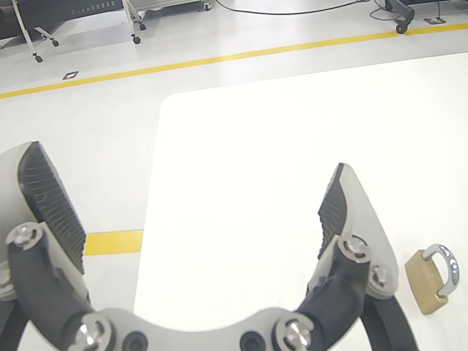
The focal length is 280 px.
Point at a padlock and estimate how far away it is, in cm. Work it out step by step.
Position in the image: (431, 292)
Endpoints: (423, 250), (446, 303)
Apparent size = √((446 - 423)² + (303 - 250)²) = 58 px
Actual size ≈ 4.3 cm
Depth = focal length × actual size / apparent size = 280 × 4.3 / 58 = 20.8 cm
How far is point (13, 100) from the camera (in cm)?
226.0
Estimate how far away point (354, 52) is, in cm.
190.8
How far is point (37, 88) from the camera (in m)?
2.351
